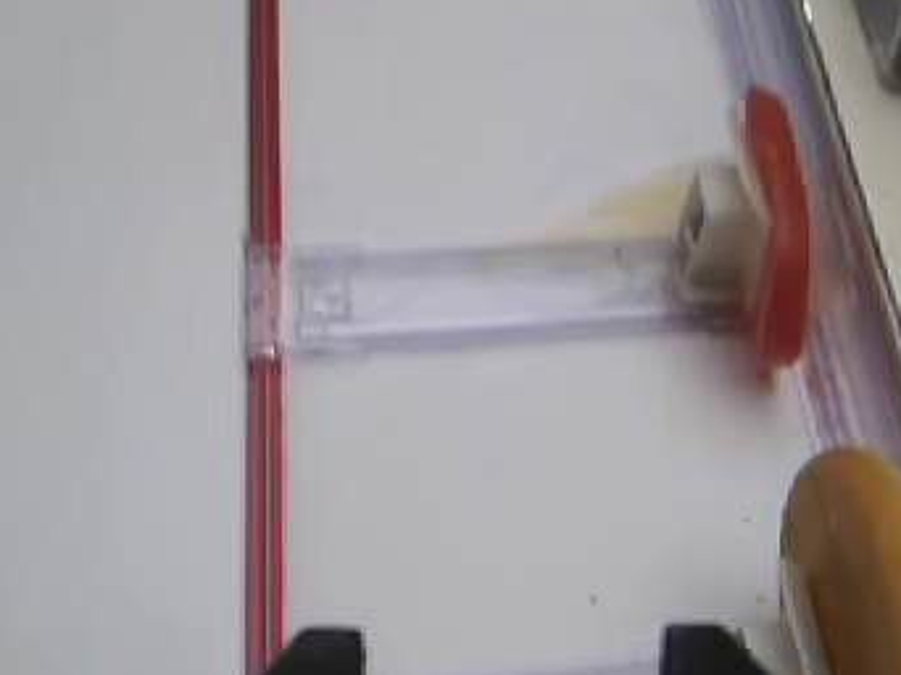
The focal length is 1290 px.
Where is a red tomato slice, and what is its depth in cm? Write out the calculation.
Pixel: (770, 138)
Endpoints: (774, 92), (782, 364)
Apparent span = √((782 - 774)² + (364 - 92)²) = 272 px
Real span ≈ 8.1 cm
Depth = focal length × real span / apparent span = 1290 × 8.1 / 272 = 38.4 cm
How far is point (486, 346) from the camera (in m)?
0.391
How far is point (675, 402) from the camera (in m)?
0.383
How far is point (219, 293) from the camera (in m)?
0.398
